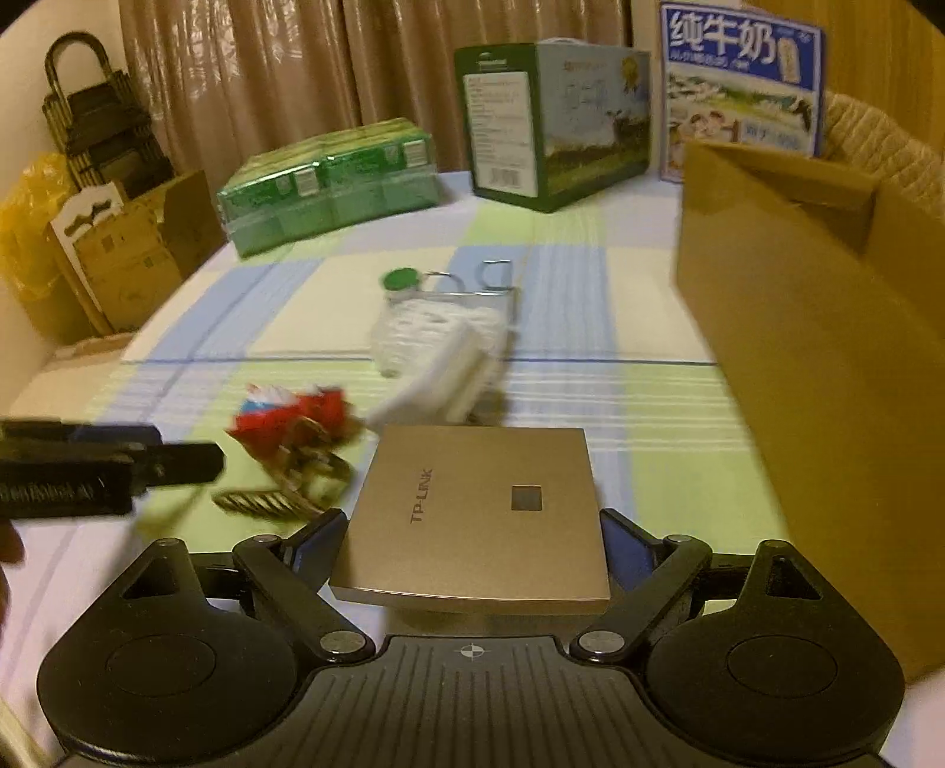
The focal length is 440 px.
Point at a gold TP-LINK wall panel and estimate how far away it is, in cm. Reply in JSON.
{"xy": [479, 503], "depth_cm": 13.6}
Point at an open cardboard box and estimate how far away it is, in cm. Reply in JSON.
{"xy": [798, 355], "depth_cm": 15.9}
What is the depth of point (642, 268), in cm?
35.9
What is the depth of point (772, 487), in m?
0.19
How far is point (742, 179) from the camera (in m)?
0.18
